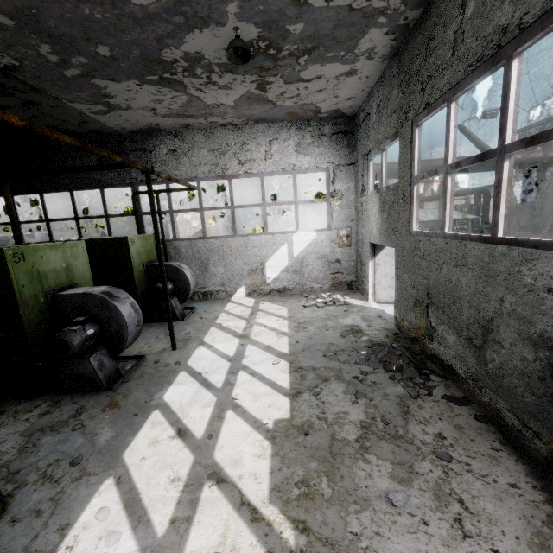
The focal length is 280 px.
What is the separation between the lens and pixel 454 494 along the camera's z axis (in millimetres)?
3094

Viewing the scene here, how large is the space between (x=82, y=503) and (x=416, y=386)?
17.1 ft

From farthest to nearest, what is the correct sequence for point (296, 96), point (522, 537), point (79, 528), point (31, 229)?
point (31, 229) > point (296, 96) > point (79, 528) > point (522, 537)

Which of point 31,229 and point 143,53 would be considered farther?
point 31,229

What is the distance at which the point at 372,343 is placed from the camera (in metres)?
6.58

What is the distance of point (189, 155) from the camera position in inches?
436

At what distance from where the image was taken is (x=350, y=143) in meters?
10.8

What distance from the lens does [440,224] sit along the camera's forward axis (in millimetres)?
50875

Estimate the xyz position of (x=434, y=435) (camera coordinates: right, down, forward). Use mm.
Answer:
(2243, 2256, 3934)

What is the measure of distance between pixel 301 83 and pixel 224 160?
14.3 feet

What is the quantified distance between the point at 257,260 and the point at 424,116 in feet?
25.4

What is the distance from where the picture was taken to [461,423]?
13.5 feet

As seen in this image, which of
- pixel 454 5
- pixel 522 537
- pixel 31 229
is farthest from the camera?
pixel 31 229

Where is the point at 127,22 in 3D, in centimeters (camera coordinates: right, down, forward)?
(-274, -468, 509)

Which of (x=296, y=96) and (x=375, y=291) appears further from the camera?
(x=375, y=291)

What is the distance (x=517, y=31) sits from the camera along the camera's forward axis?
3281 millimetres

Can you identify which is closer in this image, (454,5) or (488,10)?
(488,10)

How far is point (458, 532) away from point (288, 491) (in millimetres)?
1741

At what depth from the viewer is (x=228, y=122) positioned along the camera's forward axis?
34.1 ft

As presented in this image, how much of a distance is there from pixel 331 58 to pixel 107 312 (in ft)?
25.7

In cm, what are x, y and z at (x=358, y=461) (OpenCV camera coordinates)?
(106, 241, 359)

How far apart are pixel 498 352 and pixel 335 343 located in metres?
3.57

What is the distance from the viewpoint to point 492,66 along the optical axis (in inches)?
147
